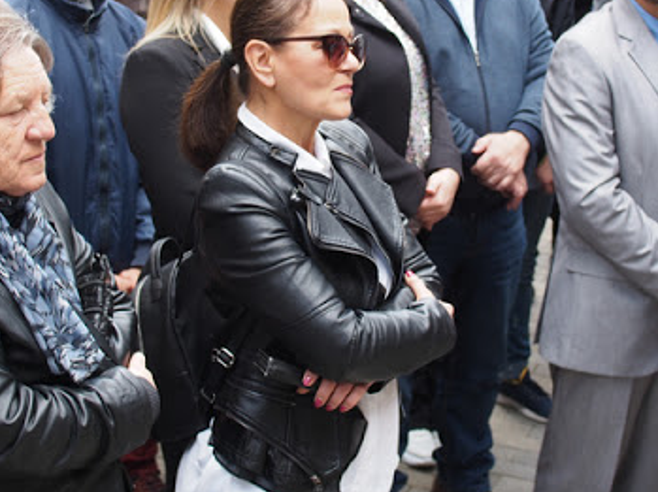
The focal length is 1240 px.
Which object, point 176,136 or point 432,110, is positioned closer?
point 176,136

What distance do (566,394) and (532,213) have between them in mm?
1606

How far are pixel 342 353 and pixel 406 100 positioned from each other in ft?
4.65

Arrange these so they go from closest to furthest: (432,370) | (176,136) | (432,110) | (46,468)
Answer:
(46,468), (176,136), (432,110), (432,370)

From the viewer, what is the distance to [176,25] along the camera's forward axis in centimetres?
337

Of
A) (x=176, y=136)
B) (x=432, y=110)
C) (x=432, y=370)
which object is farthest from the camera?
(x=432, y=370)

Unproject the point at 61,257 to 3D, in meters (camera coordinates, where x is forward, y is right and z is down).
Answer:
(2.63, -0.57, 0.02)

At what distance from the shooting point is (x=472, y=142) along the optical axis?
427cm

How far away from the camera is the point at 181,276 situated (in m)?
2.86

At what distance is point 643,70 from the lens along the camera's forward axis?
3.66 metres

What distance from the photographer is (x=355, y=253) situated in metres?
2.63

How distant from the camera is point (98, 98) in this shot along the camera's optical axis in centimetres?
385

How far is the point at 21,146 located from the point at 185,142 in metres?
0.53

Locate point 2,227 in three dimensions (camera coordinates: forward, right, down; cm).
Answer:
(245, -64, -4)

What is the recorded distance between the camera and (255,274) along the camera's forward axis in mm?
2567

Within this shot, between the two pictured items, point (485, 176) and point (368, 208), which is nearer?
point (368, 208)

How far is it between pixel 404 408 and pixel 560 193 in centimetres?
87

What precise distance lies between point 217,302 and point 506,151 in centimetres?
174

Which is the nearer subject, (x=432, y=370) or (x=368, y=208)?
(x=368, y=208)

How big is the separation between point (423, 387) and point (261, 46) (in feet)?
8.78

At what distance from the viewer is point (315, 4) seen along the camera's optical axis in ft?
8.94

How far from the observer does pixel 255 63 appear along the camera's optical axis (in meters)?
2.73

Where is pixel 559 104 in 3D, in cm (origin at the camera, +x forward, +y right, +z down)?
(372, 69, -43)
